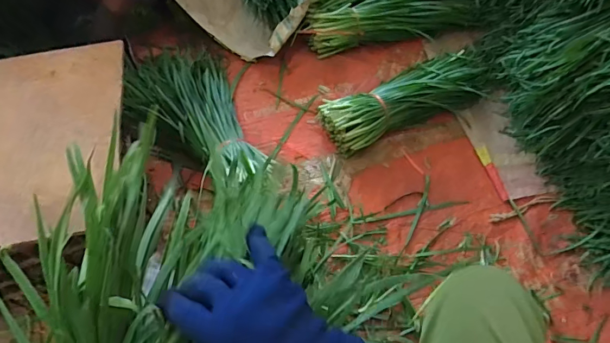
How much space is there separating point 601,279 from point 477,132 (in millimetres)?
390

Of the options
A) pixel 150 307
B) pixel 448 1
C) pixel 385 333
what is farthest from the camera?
pixel 448 1

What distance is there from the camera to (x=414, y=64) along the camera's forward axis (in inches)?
40.22

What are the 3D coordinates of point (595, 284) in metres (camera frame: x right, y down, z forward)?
(0.551, 0.214, 0.813)

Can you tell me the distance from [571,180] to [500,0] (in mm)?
483

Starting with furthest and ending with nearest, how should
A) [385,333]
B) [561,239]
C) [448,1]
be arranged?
[448,1]
[561,239]
[385,333]

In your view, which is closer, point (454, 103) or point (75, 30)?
point (454, 103)

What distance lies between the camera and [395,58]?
1.082m

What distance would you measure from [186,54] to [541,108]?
0.825 meters

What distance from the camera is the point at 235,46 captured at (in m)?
1.073

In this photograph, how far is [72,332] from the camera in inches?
11.91

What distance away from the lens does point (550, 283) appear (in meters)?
0.828

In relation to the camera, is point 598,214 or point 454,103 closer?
point 598,214

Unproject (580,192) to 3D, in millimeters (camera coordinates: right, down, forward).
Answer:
(555, 43, 864)

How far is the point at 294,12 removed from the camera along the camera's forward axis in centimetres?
101.4

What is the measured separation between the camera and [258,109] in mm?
1020

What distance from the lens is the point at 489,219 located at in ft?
2.895

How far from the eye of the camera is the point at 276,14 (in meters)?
1.066

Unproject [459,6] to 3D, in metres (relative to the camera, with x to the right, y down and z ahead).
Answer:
(0.386, -0.410, 1.068)

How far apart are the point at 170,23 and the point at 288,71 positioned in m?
0.320

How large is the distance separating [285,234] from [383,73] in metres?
0.774

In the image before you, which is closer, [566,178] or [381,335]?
[381,335]

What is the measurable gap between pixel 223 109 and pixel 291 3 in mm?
337
